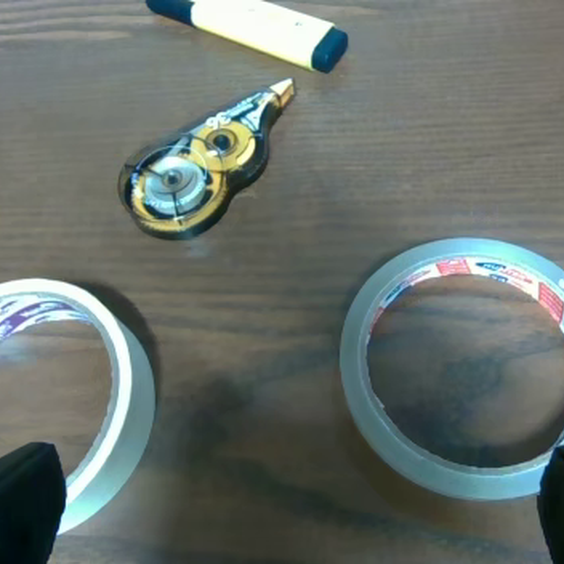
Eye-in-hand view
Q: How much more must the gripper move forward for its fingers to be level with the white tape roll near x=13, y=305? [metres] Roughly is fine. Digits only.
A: 0.10
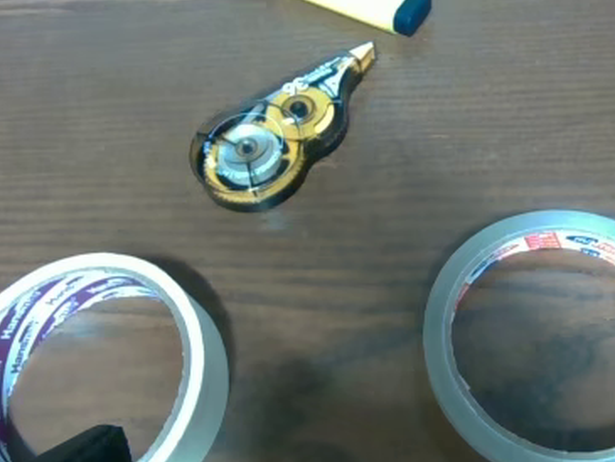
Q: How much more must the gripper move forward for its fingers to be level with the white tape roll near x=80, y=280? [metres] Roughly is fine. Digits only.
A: 0.10
